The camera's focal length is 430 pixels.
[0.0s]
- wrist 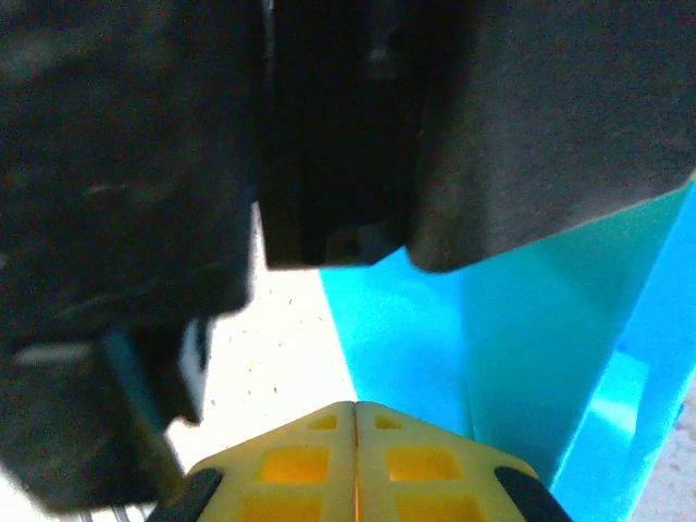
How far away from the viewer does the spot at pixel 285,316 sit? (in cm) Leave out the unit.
13.3
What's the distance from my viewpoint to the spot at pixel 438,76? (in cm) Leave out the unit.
4.4
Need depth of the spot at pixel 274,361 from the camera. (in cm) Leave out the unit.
13.5
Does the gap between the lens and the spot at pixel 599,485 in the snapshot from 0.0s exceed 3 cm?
yes
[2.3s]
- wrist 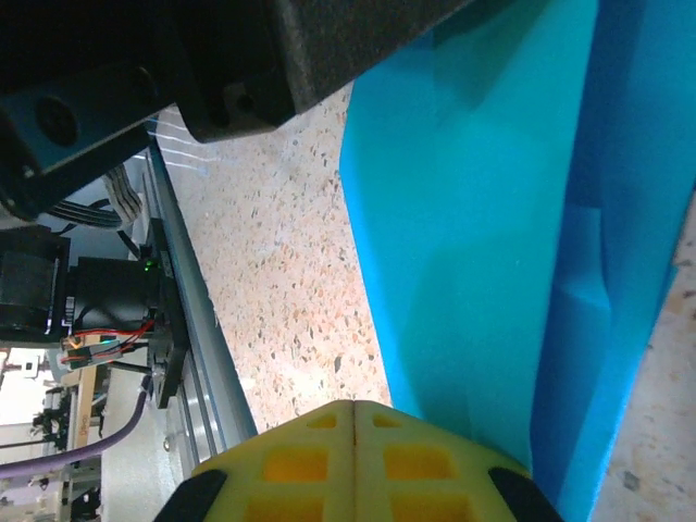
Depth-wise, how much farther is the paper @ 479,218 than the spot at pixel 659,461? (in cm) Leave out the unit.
2.8
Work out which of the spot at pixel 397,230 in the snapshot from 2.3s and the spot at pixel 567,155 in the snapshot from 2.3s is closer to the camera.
spot at pixel 567,155 in the snapshot from 2.3s
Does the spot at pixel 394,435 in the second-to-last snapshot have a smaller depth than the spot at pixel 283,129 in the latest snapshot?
yes
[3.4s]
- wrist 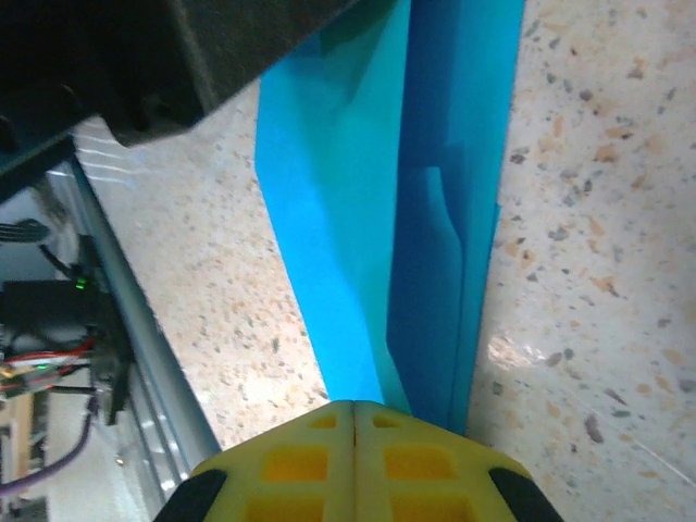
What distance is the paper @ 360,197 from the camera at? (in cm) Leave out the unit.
10.3
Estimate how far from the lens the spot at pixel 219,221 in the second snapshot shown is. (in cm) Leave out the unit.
25.1
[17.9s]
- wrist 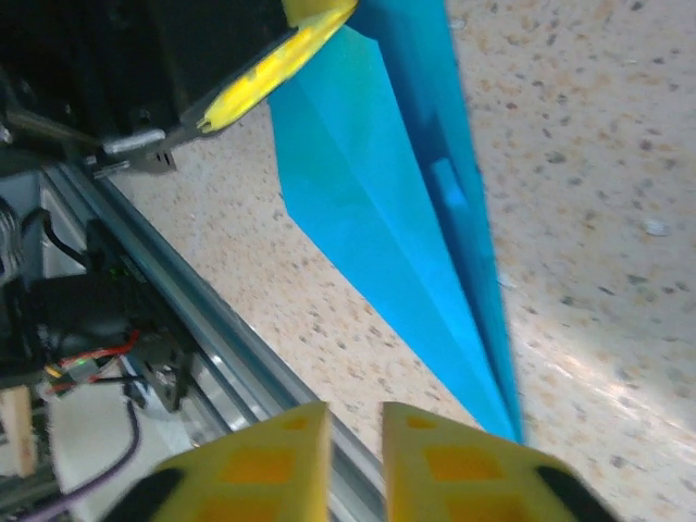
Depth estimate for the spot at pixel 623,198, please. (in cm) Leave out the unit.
10.7
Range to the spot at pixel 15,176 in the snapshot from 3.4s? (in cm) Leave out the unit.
6.7
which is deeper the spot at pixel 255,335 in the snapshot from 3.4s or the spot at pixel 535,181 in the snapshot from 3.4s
spot at pixel 255,335 in the snapshot from 3.4s
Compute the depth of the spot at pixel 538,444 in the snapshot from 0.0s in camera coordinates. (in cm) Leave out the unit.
7.6
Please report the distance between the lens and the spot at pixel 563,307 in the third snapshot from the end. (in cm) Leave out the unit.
6.9
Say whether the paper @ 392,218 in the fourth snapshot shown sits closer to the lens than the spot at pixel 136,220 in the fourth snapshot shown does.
yes
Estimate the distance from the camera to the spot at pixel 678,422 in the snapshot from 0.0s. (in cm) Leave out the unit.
7.5
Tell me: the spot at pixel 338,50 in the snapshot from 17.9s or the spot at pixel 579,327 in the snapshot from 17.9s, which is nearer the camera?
spot at pixel 579,327 in the snapshot from 17.9s
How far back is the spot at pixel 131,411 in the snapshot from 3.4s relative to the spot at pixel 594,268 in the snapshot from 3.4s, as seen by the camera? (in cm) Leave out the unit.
22.0
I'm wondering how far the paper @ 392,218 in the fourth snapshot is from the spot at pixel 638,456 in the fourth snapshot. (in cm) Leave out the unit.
10.2
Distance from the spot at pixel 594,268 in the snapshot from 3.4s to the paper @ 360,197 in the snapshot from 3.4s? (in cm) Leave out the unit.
5.4
